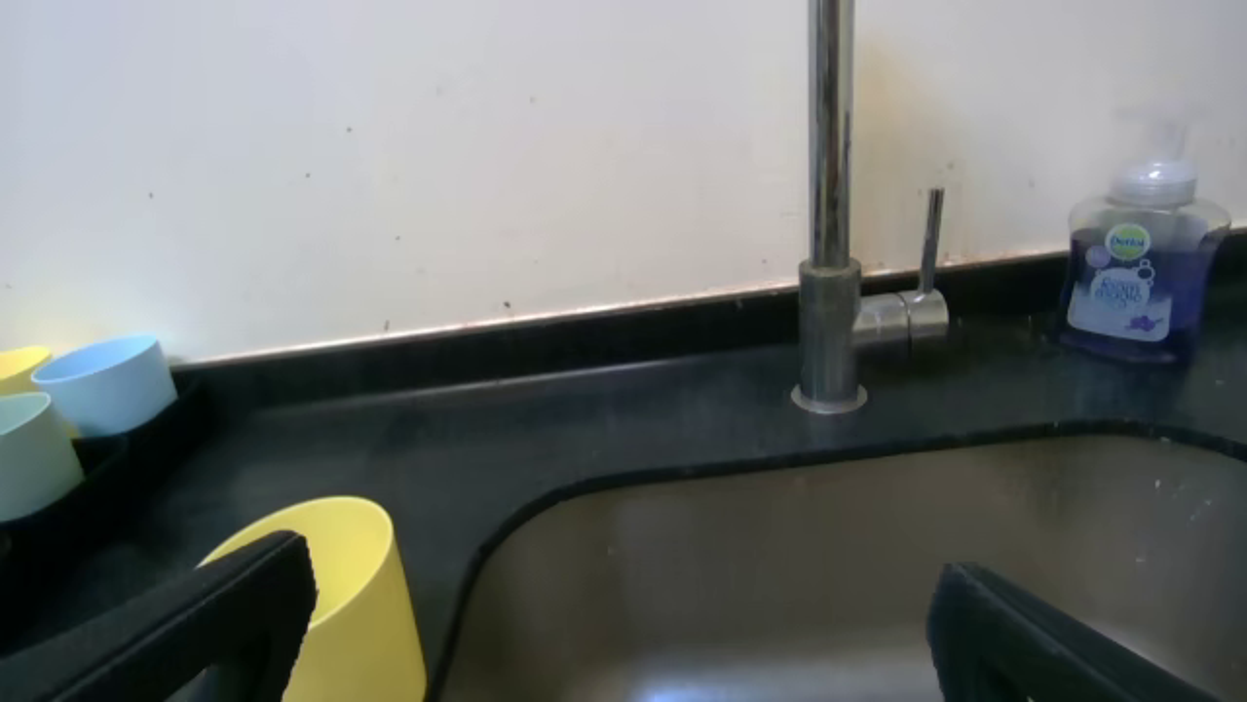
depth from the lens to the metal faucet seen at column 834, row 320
About 392 mm
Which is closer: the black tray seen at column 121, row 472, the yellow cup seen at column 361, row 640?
The yellow cup
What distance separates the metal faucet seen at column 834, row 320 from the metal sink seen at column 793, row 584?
About 177 mm
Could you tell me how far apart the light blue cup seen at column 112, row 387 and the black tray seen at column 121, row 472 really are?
About 66 mm
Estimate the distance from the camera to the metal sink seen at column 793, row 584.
About 424 mm
